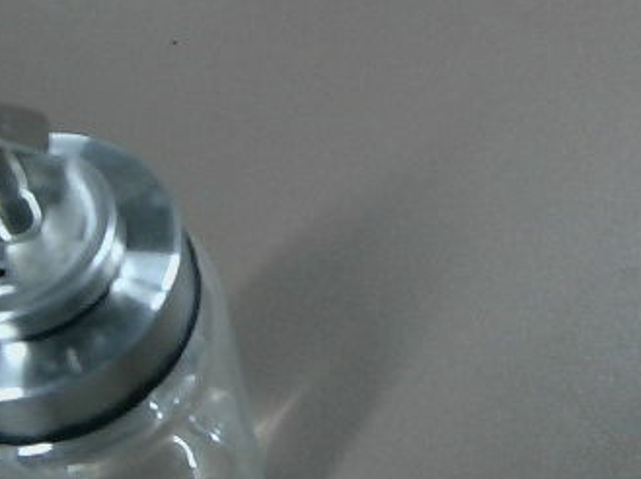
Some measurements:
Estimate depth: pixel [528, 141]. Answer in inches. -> Approximately 14 inches.
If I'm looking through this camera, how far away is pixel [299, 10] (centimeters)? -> Looks like 40 centimeters.
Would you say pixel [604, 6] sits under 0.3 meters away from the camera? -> Nope
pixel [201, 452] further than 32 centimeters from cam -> Nope
